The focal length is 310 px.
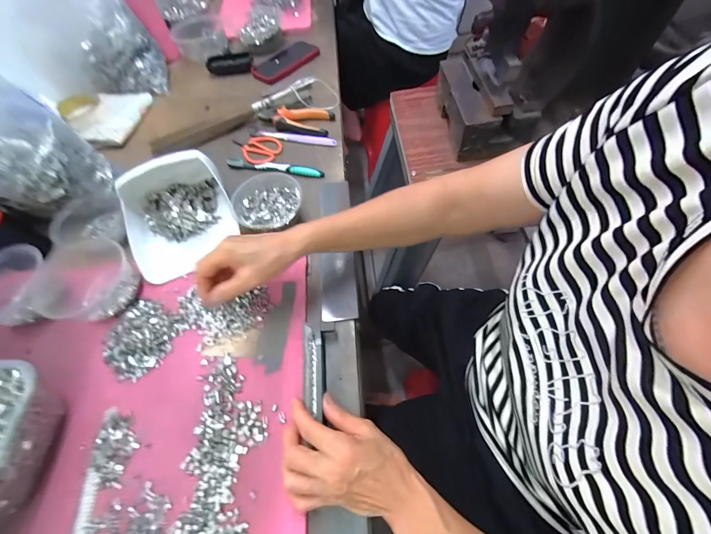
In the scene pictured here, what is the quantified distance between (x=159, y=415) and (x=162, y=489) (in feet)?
0.244

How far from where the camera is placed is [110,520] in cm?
31.0

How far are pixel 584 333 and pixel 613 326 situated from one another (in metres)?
0.027

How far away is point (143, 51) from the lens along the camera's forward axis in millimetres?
696

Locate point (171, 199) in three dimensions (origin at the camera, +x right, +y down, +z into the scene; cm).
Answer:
(-29.6, -10.9, 49.7)

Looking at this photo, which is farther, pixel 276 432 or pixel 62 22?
pixel 62 22

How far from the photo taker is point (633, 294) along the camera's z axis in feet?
0.681

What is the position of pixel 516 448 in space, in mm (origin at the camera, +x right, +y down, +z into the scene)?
(171, 192, 327)

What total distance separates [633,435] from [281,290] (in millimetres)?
366

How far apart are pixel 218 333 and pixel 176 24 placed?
0.857 meters

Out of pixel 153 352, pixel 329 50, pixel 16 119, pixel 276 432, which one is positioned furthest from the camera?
pixel 329 50

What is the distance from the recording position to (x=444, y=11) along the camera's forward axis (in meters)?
0.955

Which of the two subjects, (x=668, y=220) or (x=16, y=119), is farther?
(x=16, y=119)

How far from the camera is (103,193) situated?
20.63 inches

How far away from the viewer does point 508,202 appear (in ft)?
1.116

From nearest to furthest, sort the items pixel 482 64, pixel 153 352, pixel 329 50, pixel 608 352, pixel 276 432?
pixel 608 352
pixel 276 432
pixel 153 352
pixel 482 64
pixel 329 50

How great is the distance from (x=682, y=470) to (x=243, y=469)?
0.349 metres

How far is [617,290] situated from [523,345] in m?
0.106

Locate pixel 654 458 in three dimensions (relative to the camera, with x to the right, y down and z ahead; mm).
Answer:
(174, 112, 180)

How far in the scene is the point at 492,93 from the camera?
523 mm

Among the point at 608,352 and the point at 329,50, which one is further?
the point at 329,50

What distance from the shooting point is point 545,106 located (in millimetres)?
527

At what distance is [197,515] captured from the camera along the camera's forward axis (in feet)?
0.999
